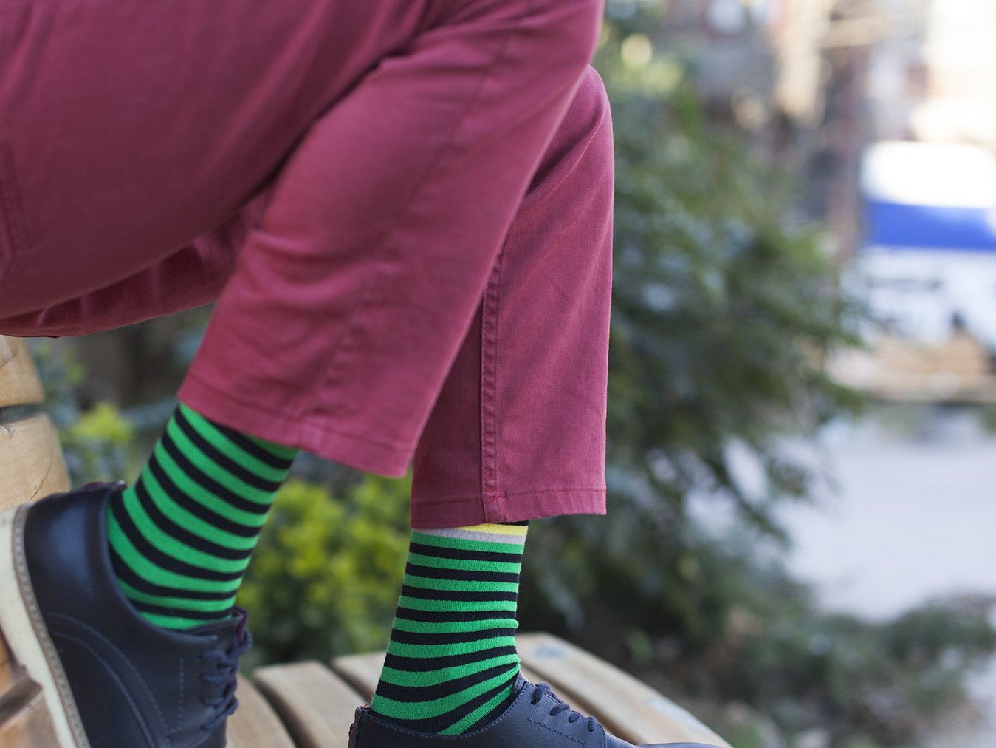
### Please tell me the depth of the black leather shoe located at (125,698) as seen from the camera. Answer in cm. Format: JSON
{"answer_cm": 108.3}

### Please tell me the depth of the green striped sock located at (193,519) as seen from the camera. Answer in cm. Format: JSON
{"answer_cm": 109.6}

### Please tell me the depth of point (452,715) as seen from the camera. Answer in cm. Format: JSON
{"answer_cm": 125.1}

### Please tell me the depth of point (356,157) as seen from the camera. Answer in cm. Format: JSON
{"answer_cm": 103.6}

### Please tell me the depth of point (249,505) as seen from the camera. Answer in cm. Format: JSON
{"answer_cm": 110.1}

